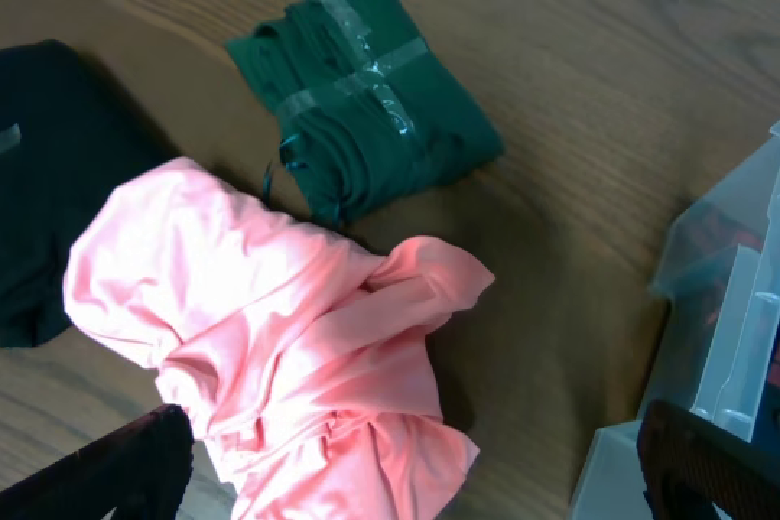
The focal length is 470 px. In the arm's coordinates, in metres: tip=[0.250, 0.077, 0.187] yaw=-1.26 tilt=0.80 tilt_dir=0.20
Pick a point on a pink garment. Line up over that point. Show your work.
Pink garment: pixel (278, 319)
Going straight down, the gripper lands at: (369, 426)
Offset right in the image: about -0.050 m
Offset up in the image: about 0.054 m
Image right, in the arm's axes = (cos(yaw), sin(yaw)) = (cos(-1.26), sin(-1.26)) = (0.306, -0.952)
Image up, in the arm's axes = (-sin(yaw), cos(yaw)) = (0.952, 0.306)
Move = offset right * image right + offset up * image up = -0.050 * (0.306, -0.952) + 0.054 * (0.952, 0.306) = (0.036, 0.064) m
Goal = tip + move = (0.250, 0.077) + (0.036, 0.064) = (0.286, 0.141) m
Distance to move = sqrt(0.036^2 + 0.064^2) = 0.073 m
Lined up before the move (within 0.02 m)? 0.073 >= 0.02, so no
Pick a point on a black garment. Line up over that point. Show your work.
Black garment: pixel (20, 201)
Going straight down, the gripper lands at: (369, 426)
Offset right in the image: about -0.193 m
Offset up in the image: about 0.113 m
Image right, in the arm's axes = (cos(yaw), sin(yaw)) = (cos(-1.26), sin(-1.26)) = (0.306, -0.952)
Image up, in the arm's axes = (-sin(yaw), cos(yaw)) = (0.952, 0.306)
Move = offset right * image right + offset up * image up = -0.193 * (0.306, -0.952) + 0.113 * (0.952, 0.306) = (0.049, 0.218) m
Goal = tip + move = (0.250, 0.077) + (0.049, 0.218) = (0.299, 0.295) m
Distance to move = sqrt(0.049^2 + 0.218^2) = 0.223 m
Lined up before the move (within 0.02 m)? 0.223 >= 0.02, so no
